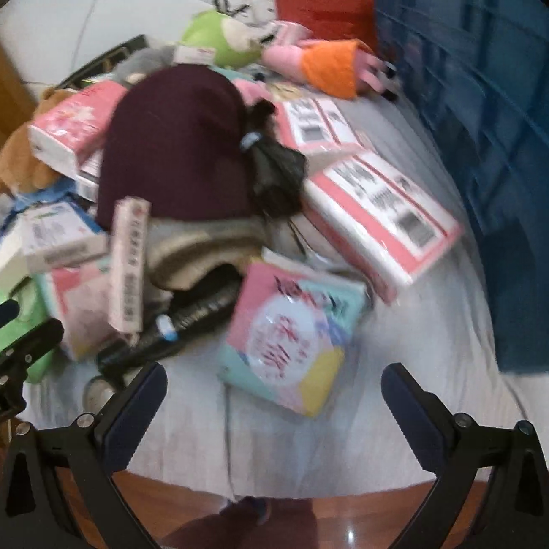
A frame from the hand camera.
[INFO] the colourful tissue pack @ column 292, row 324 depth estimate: 14.3 cm
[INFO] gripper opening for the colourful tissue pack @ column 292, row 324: 6.8 cm
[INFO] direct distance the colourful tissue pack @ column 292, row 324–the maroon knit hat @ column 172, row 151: 15.0 cm
